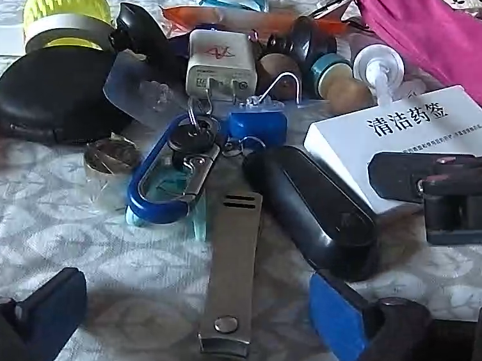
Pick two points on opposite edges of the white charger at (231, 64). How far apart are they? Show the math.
Physical size ~ 3.2 cm
Opposite edges: (188, 64), (255, 64)
Size in the image = 255 - 188 = 67 px
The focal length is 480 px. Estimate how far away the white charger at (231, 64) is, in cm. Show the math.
Depth = focal length * physical size / size in the image = 480 * 3.2 / 67 = 22.9 cm
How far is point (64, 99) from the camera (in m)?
0.195
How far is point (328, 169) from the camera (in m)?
0.182
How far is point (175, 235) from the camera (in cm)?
16.3
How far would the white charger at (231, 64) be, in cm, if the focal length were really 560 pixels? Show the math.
Depth = focal length * physical size / size in the image = 560 * 3.2 / 67 = 26.7 cm
